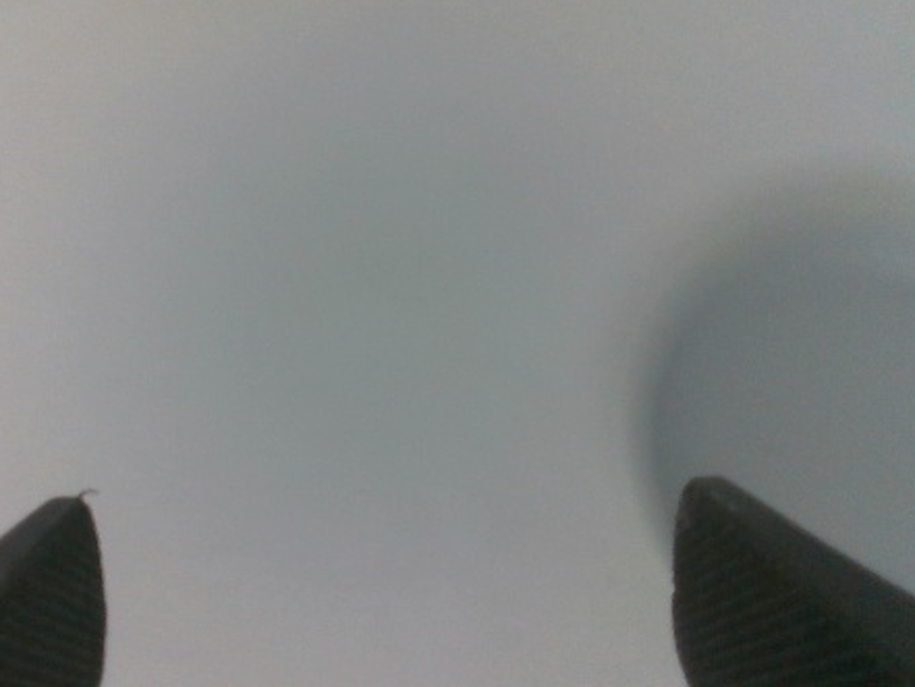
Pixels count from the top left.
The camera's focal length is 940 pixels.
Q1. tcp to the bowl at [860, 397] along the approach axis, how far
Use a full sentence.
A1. The bowl at [860, 397] lies ahead of the gripper tips, along the gripper axis, by 22.8 cm.

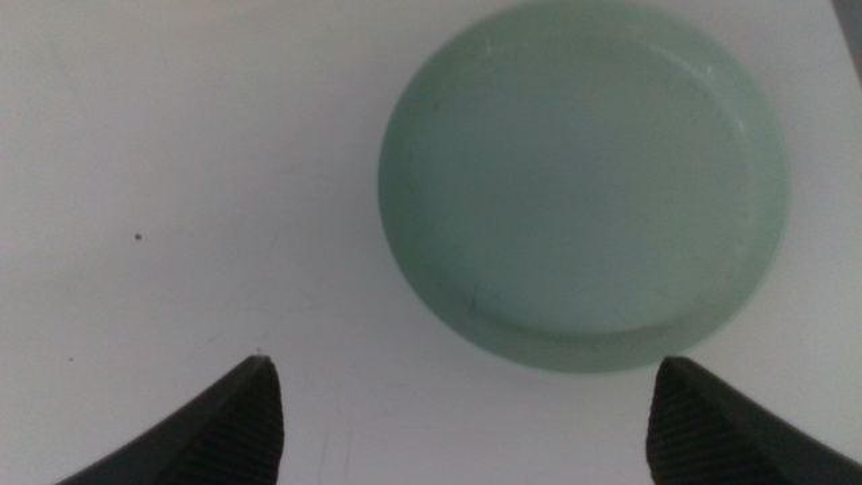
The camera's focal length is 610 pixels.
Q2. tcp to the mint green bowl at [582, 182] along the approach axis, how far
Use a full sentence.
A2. The mint green bowl at [582, 182] lies ahead of the gripper tips, along the gripper axis, by 19.0 cm.

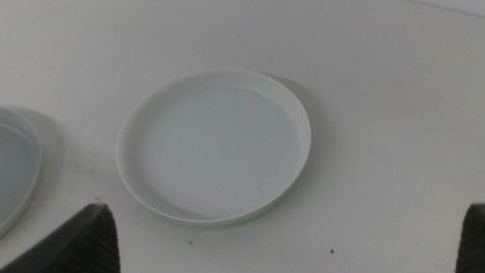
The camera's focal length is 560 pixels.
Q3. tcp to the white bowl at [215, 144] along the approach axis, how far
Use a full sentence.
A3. The white bowl at [215, 144] lies ahead of the gripper tips, along the gripper axis, by 40.6 cm.

